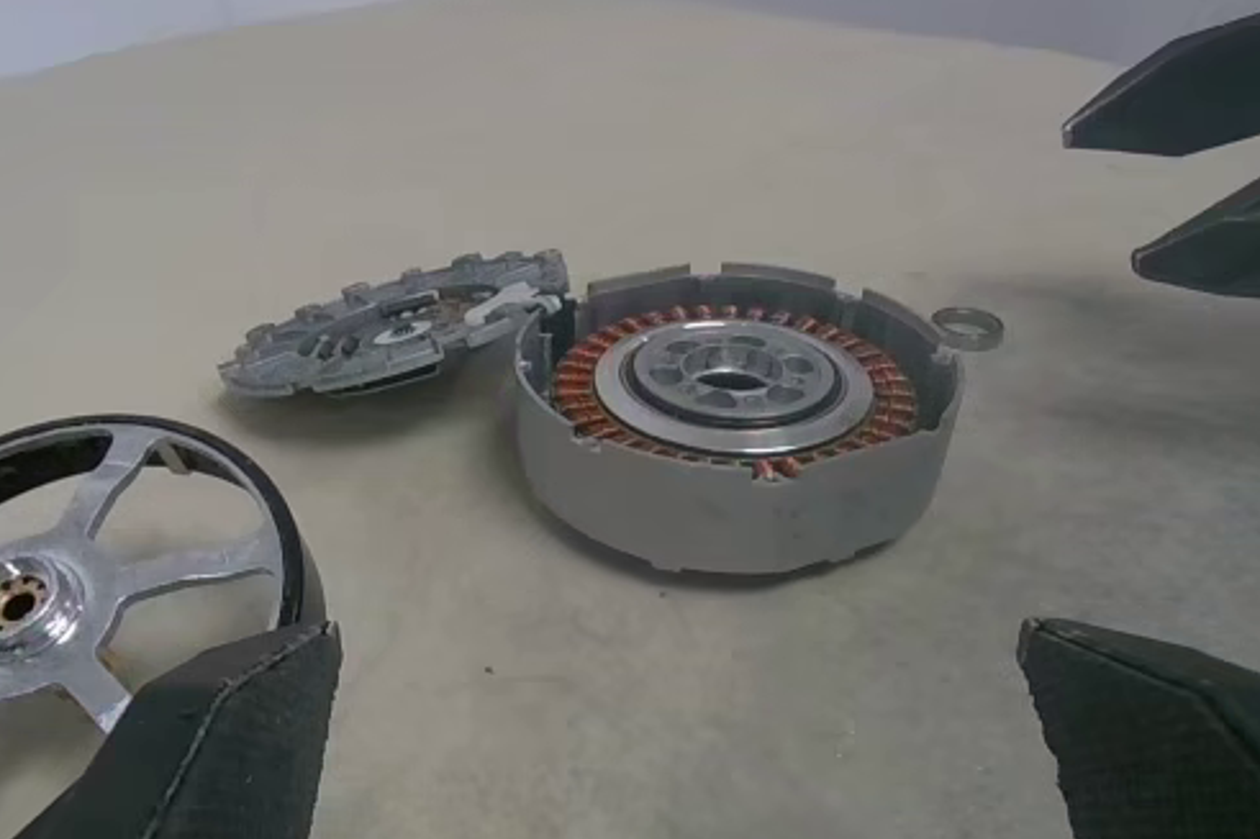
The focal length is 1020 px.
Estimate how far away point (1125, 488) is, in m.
0.20
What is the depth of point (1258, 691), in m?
0.07
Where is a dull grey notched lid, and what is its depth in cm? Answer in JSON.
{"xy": [375, 339], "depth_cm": 21.9}
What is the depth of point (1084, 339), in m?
0.24
